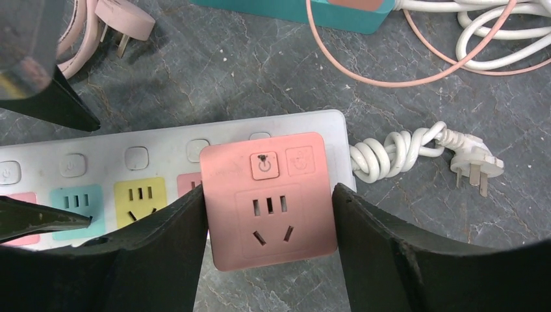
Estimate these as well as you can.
Query: If the teal block near [344, 14] and the white power strip near [97, 156] swapped places, which one would move leftward in the picture, the white power strip near [97, 156] or the teal block near [344, 14]?
(A) the teal block
(B) the white power strip
Result: (A)
Query: Should a gripper that must stay clear of the white power strip near [97, 156] avoid moving right from the teal block near [344, 14], as seen by the camera?
(A) no
(B) yes
Result: (A)
